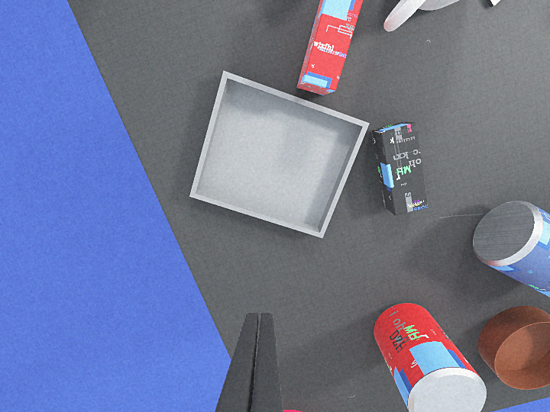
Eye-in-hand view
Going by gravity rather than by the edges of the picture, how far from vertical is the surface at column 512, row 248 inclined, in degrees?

0

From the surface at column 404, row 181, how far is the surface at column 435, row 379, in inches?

7.3

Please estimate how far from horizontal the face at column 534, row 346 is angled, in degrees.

0

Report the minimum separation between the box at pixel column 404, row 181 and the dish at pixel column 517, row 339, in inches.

7.7

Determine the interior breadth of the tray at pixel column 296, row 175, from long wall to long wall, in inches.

4.6

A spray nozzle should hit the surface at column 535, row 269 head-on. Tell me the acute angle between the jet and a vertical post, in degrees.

27

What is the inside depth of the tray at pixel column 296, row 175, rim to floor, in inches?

0.7

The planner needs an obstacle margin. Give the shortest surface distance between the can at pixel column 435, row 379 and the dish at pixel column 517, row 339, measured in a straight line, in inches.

2.6

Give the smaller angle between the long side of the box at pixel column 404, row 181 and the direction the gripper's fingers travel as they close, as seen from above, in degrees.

75

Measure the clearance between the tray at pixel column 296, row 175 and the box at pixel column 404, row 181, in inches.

0.4

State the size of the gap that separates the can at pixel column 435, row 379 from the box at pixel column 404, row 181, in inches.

4.9

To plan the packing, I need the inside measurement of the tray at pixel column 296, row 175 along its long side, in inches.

5.4

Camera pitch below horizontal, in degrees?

74

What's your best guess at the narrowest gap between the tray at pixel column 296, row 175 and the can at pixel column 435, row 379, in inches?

5.2

